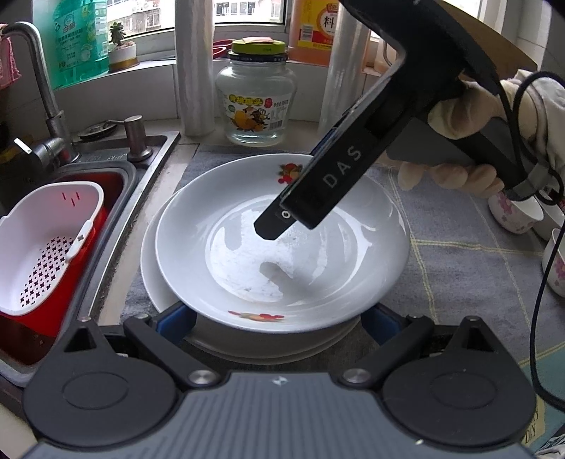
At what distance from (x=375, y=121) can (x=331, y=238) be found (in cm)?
10.4

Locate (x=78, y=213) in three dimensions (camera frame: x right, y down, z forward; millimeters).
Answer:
(-286, -33, 290)

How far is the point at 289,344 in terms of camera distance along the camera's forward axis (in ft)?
0.454

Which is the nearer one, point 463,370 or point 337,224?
point 463,370

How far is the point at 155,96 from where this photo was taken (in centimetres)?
38.8

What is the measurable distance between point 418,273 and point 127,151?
43.4 cm

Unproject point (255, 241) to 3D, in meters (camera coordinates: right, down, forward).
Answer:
(-0.019, 0.004, 0.193)

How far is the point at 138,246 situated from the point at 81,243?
0.061 meters

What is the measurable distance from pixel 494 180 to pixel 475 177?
0.056 ft

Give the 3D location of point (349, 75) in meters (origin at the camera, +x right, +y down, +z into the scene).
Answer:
(0.094, -0.223, 0.305)

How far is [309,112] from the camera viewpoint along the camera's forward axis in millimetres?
427

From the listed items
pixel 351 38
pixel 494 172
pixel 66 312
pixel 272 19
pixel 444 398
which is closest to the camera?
pixel 444 398

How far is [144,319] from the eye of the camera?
95mm

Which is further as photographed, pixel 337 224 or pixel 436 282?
pixel 436 282

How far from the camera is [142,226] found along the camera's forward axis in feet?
0.807

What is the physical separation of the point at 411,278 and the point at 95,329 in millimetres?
246

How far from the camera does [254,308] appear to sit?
147mm

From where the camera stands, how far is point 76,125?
0.400 meters

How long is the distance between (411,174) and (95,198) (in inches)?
13.32

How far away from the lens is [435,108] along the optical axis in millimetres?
114

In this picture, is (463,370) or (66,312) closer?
(463,370)

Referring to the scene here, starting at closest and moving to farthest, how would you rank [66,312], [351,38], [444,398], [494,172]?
[444,398], [494,172], [66,312], [351,38]

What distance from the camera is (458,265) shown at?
0.793 ft
